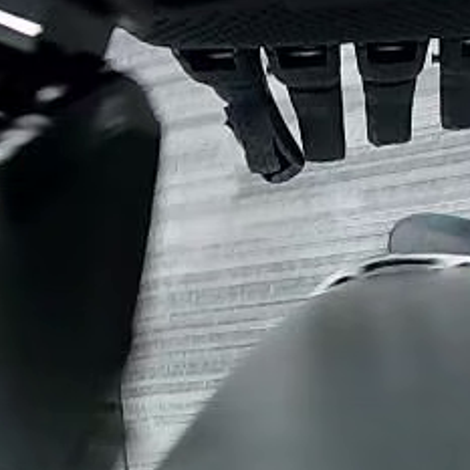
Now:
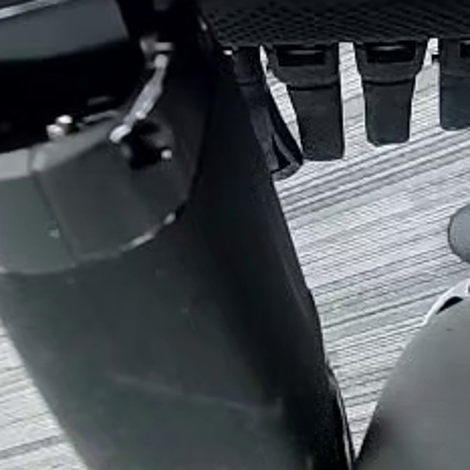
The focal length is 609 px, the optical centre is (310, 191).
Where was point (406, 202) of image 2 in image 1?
[359, 199]
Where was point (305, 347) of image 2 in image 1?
on the gripper
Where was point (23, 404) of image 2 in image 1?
out of view
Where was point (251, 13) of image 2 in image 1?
on the gripper
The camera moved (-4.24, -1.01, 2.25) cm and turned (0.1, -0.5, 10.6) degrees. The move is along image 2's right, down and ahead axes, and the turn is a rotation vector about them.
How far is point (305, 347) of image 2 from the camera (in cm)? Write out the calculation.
Match in image 1: it moves with the camera, so can't triangulate
Depth: about 7.8 cm
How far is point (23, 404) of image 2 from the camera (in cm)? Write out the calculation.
Match in image 1: out of view, so can't triangulate
Depth: about 76.8 cm
